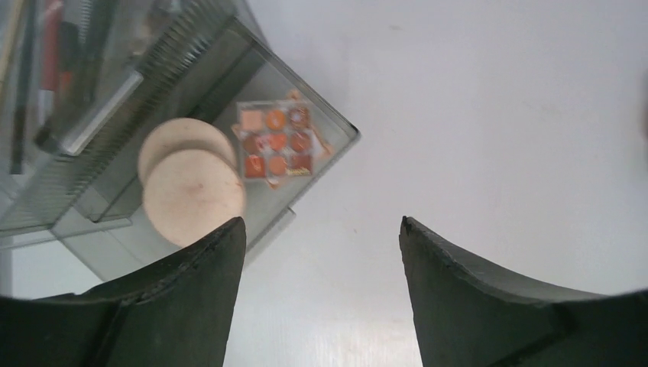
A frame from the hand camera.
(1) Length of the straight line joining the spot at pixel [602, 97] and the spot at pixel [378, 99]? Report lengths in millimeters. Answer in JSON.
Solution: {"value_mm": 238}
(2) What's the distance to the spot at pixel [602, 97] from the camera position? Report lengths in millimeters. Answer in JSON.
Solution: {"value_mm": 347}
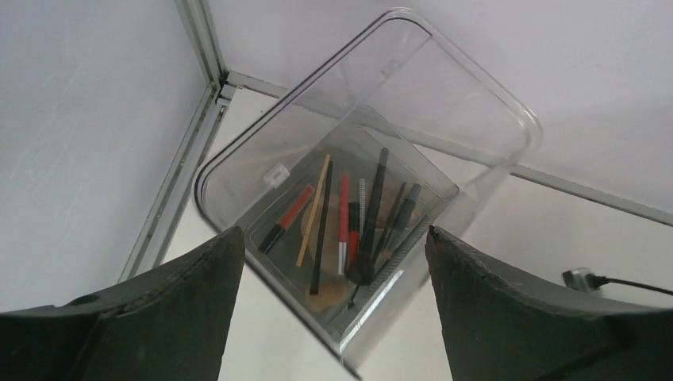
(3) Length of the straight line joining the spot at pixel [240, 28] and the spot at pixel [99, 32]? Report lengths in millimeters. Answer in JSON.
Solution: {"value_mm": 214}
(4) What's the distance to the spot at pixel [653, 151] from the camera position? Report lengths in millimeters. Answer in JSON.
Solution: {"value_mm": 521}
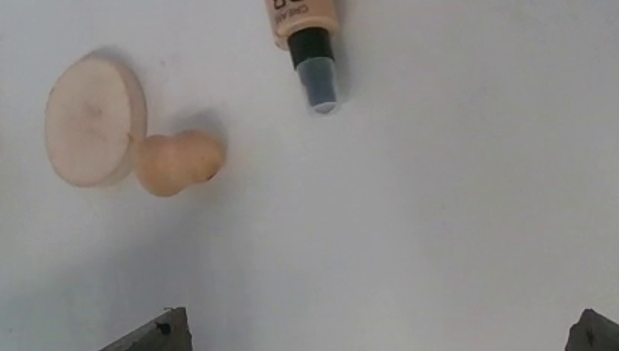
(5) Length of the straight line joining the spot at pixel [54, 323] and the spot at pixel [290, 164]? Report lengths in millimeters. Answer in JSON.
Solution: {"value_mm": 232}
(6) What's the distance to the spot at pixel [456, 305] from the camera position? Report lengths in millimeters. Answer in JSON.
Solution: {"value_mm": 321}
